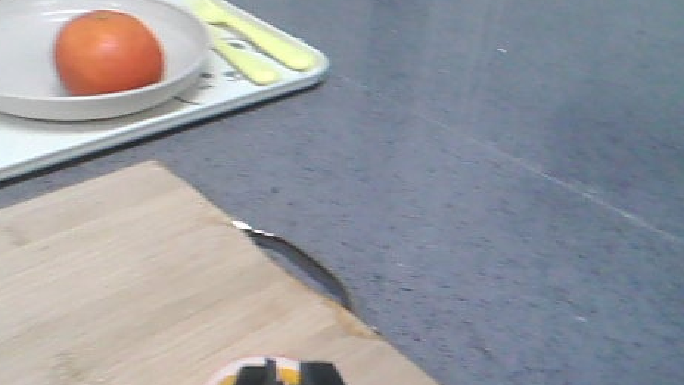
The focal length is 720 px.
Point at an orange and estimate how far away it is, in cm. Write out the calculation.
Pixel: (109, 53)
Edge pixels: (54, 58), (158, 43)
Span in pixels = √((158 - 54)² + (58 - 43)²) = 105 px
Actual span ≈ 6.6 cm
Depth = focal length × actual span / span in pixels = 720 × 6.6 / 105 = 45.3 cm
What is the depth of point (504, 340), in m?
0.346
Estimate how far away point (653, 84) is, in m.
0.597
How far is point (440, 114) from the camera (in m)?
0.532
